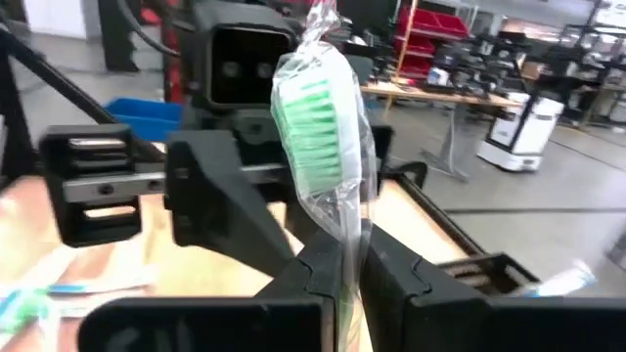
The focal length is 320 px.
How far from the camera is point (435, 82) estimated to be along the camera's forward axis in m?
2.681

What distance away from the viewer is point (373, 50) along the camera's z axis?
2.219 meters

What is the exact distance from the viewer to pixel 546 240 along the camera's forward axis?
2.232 meters

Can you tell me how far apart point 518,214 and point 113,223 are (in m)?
2.942

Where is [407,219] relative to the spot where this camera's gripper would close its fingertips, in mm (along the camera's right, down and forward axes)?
(168, 61, 498)

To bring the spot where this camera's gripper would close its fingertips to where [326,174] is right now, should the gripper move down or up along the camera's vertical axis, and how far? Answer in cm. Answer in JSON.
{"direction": "up", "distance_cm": 2.0}

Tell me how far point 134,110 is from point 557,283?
247.5 cm

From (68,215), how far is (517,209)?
3041 millimetres

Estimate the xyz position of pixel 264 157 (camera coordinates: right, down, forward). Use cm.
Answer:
(-2.9, -1.2, 18.3)

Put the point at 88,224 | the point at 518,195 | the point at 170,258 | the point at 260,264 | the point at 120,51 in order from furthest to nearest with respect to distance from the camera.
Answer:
the point at 120,51, the point at 518,195, the point at 170,258, the point at 88,224, the point at 260,264

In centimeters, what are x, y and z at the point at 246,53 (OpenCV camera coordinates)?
(-3.7, -6.8, 17.3)

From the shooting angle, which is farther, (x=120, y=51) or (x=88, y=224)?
(x=120, y=51)

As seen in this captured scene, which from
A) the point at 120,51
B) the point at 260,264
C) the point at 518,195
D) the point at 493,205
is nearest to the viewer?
the point at 260,264

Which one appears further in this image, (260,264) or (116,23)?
(116,23)

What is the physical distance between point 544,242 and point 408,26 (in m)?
3.364

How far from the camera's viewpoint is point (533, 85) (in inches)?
123.41

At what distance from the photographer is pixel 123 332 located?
0.036 meters

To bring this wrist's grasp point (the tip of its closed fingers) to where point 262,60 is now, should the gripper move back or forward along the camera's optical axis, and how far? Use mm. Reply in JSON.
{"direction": "forward", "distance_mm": 69}

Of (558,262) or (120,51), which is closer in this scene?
(558,262)

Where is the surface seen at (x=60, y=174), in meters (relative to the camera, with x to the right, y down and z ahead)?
(-0.116, -0.002, 0.143)

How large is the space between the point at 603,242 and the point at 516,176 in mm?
1089

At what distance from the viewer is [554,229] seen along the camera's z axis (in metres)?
2.396

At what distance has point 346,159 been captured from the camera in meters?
0.097

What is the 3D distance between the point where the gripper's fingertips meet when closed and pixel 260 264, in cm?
3.6

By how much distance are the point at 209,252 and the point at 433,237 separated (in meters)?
0.380

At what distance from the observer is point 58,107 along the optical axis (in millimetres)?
2795

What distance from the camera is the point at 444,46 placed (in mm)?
4689
